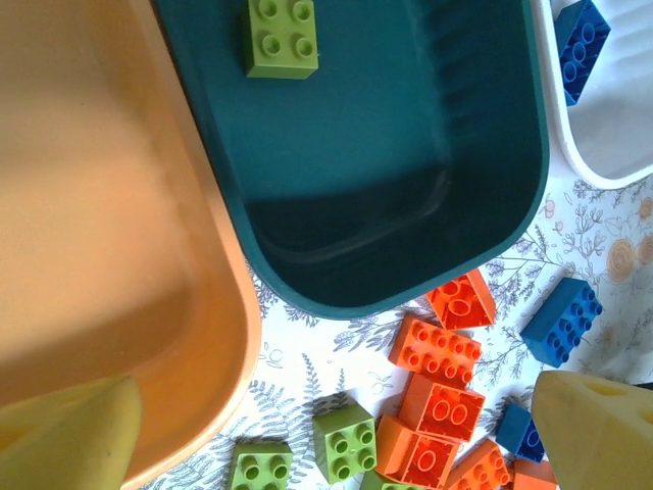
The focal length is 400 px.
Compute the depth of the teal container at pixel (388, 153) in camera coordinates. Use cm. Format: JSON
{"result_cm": 23.4}
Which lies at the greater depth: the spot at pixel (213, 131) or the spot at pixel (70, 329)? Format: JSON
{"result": "spot at pixel (70, 329)"}
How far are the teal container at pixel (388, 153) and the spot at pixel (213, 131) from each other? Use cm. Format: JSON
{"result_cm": 12.6}
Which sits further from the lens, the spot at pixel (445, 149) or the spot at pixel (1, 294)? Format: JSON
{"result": "spot at pixel (445, 149)"}
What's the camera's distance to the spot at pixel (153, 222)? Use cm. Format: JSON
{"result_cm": 18.5}
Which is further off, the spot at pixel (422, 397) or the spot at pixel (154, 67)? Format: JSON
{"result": "spot at pixel (422, 397)"}
